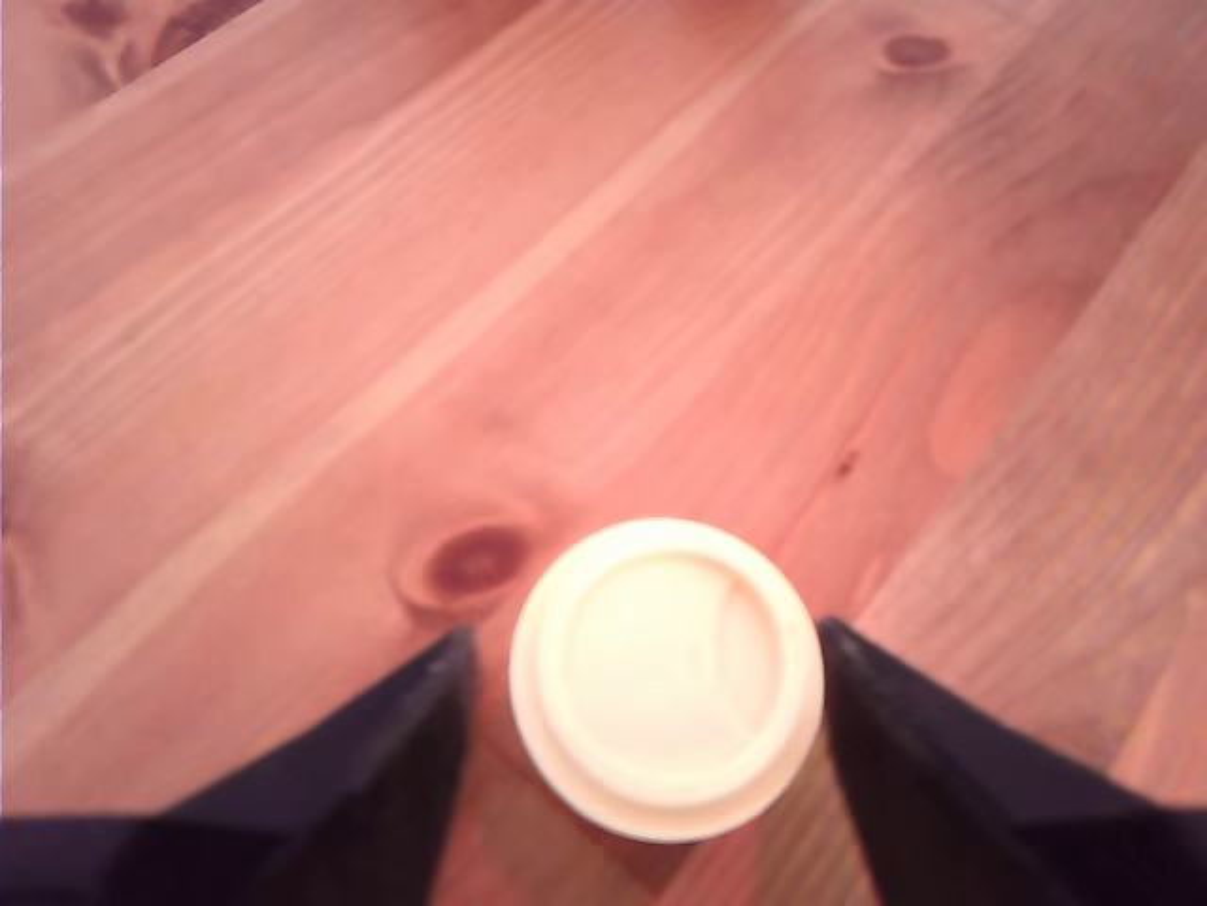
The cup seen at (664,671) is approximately 3.7 cm in width.
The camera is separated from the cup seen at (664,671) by 9.9 cm.
